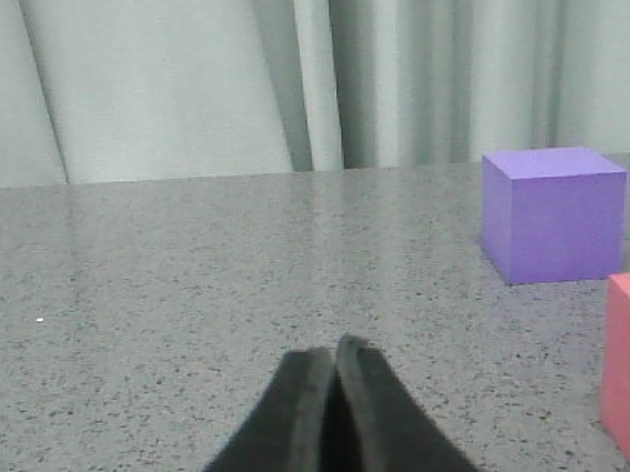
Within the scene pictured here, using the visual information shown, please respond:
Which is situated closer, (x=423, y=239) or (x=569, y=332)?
(x=569, y=332)

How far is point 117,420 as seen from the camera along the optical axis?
306mm

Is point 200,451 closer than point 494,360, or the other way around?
point 200,451

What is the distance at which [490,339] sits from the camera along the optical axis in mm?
350

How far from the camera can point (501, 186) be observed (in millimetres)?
407

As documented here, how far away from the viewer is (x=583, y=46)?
0.65 metres

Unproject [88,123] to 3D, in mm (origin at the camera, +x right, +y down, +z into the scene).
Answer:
(-194, -96, 651)

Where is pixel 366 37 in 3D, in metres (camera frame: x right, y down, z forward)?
(0.044, -0.170, 0.642)

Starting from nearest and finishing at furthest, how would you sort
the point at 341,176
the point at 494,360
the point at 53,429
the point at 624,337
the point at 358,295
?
the point at 624,337 → the point at 53,429 → the point at 494,360 → the point at 358,295 → the point at 341,176

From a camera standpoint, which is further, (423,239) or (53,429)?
(423,239)

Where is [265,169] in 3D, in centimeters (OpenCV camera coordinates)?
(-4.4, -5.8, 66.5)

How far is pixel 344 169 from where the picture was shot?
2.244 ft

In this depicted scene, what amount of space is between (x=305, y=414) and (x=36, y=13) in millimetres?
607

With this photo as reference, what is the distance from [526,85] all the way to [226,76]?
25.8cm

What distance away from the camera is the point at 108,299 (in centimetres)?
42.5

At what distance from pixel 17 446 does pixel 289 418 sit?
0.783ft

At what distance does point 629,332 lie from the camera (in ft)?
0.83

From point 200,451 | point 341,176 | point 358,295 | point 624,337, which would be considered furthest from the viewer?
point 341,176

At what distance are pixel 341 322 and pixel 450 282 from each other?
7.4 centimetres

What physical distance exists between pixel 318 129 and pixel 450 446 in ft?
1.90

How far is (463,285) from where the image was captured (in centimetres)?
40.8

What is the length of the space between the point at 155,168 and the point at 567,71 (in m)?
0.38

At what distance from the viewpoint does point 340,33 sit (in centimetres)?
64.0
